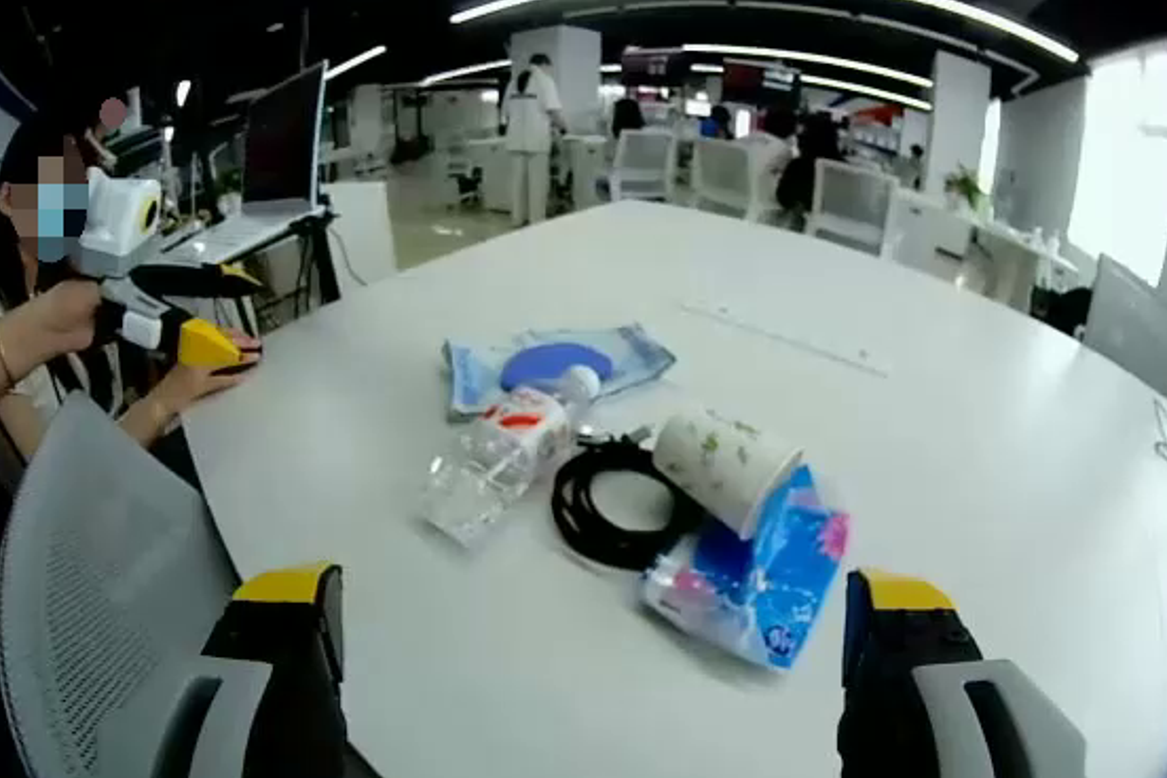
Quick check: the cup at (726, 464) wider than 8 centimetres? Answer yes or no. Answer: no
